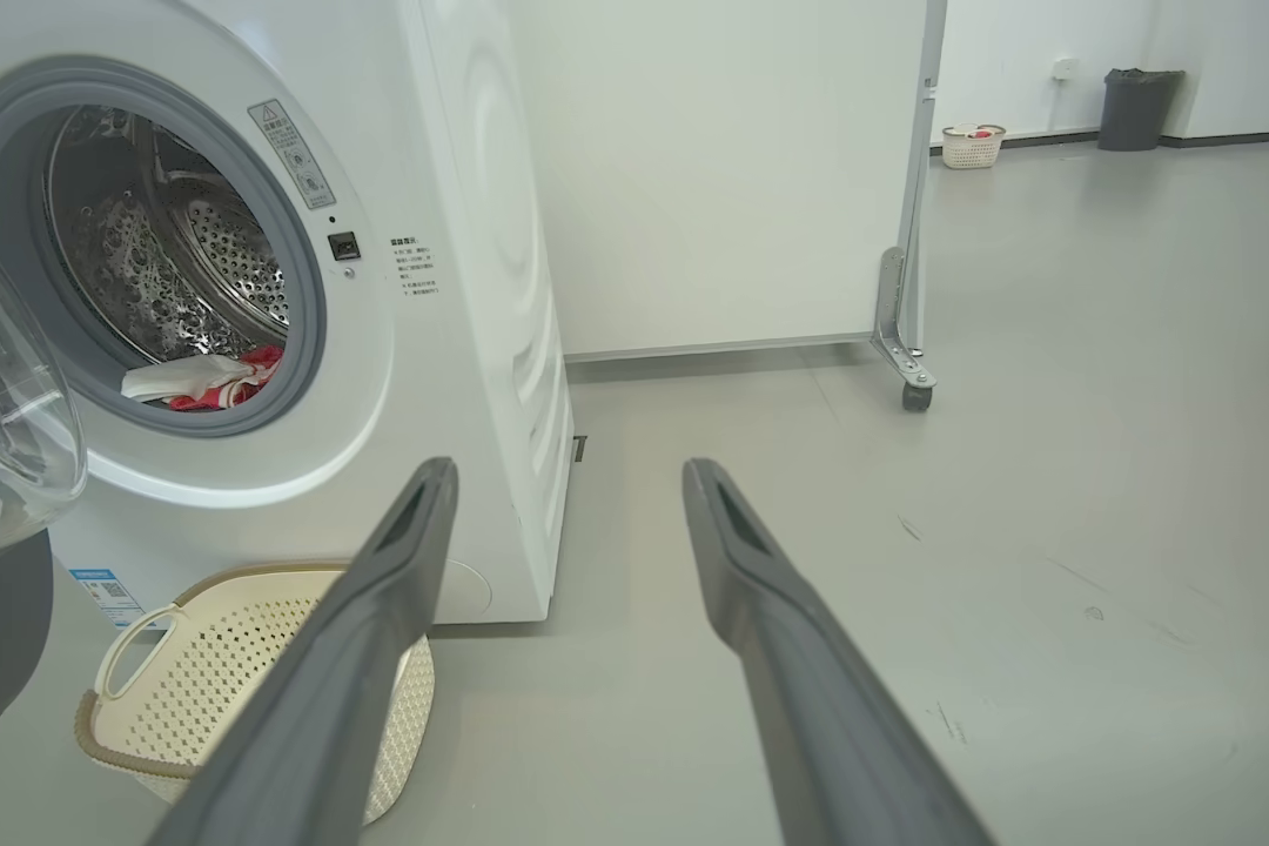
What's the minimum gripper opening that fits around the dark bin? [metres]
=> About 0.23 m
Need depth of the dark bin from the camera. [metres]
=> About 2.06 m
